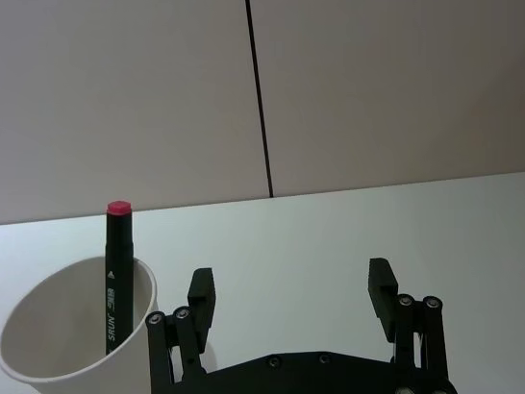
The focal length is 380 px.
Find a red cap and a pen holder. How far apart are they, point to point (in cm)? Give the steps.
Red cap: pixel (119, 208), depth ≈ 22.2 cm
Pen holder: pixel (35, 327), depth ≈ 23.8 cm
Difference across the image ≈ 9.9 cm
Depth difference = 23.8 - 22.2 = 1.6 cm
Straight-line distance = √(difference across the image² + depth difference²) = √(9.9² + 1.6²) = 10.0 cm
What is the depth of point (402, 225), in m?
0.429
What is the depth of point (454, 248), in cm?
39.8
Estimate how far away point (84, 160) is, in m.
0.435
